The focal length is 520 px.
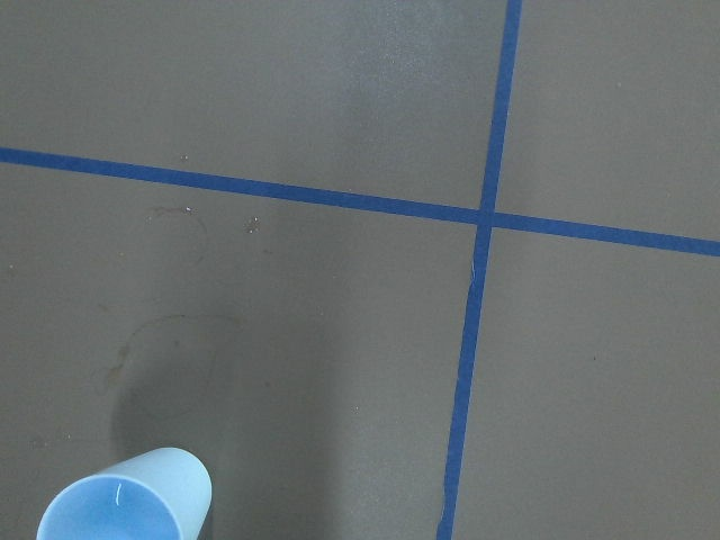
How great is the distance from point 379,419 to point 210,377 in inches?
4.55

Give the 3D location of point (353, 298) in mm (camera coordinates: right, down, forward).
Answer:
(-4, 20, 346)

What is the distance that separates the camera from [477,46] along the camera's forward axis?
13.74 inches

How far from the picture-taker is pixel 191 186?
35.0 centimetres

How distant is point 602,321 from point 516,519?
142mm

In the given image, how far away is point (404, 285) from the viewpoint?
1.133 ft

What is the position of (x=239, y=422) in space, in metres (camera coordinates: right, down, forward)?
(-0.080, 0.102, 0.345)

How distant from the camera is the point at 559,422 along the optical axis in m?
0.341

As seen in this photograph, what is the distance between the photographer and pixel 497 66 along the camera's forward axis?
348mm

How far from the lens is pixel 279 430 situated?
1.129ft

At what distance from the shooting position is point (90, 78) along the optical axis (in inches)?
13.94

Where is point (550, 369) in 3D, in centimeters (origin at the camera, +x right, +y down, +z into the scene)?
(12.6, 6.7, 34.2)

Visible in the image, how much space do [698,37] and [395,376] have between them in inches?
11.99

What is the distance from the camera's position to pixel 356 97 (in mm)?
350

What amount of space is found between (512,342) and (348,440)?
126 mm

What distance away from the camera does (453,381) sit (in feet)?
1.125

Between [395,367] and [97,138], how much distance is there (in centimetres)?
25.4

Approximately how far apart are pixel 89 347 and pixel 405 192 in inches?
9.29
